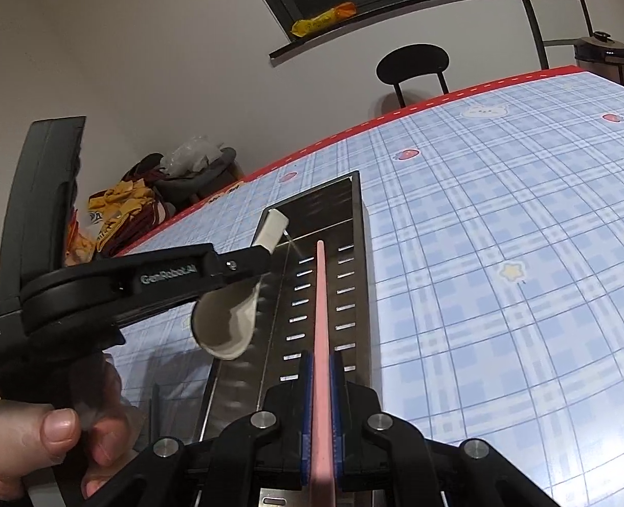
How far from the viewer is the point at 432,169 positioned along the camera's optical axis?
0.287 m

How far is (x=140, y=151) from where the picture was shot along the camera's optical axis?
4.069 ft

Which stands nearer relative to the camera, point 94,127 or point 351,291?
point 351,291

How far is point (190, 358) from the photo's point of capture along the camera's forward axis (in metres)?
0.251

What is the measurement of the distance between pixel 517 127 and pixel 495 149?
6.1 centimetres

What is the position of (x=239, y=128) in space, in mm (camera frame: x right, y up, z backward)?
(-295, 512, -1187)

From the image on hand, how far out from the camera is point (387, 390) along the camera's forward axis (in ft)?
0.496

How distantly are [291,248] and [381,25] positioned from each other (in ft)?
3.481

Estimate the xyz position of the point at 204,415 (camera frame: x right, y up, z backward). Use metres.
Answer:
(-0.058, -0.084, -0.143)

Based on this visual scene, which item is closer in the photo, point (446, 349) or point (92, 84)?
point (446, 349)

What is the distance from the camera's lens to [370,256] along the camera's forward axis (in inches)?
9.30

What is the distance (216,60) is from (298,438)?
1.295m

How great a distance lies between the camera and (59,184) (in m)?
0.094

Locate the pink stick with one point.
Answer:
(321, 307)

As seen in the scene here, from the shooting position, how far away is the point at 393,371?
157 millimetres

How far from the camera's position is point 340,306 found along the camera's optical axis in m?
0.212

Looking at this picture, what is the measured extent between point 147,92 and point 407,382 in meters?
1.415

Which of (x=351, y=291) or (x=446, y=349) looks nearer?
(x=446, y=349)
